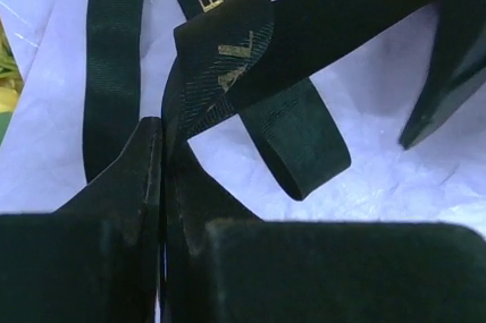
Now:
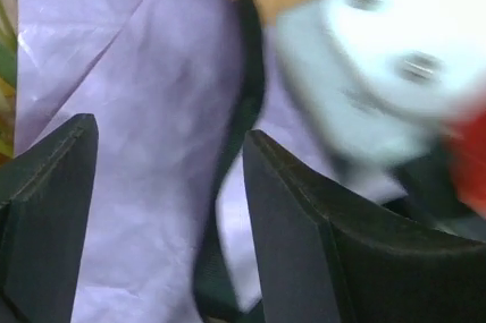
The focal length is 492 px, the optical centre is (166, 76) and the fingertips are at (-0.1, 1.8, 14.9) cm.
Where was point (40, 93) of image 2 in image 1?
[24, 31]
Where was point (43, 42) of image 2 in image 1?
out of view
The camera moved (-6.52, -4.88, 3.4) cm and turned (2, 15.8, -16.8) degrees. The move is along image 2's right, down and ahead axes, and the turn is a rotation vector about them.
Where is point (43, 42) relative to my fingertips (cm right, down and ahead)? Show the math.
In image 1: out of view, so can't triangulate
Depth by eye ≈ 15.6 cm
Right of the camera = (x − centre x) × depth ÷ focal length = (43 − 166) × 15.6 ÷ 492 = -3.9 cm
Down from the camera = (y − centre y) × depth ÷ focal length = (42 − 76) × 15.6 ÷ 492 = -1.1 cm
From the fingertips = (right, down, depth) − fingertips = (-3.9, -1.1, 15.6) − (-0.1, 1.8, 14.9) = (-3.8, -2.9, 0.7) cm
Would the fingertips close on that exact spot? no
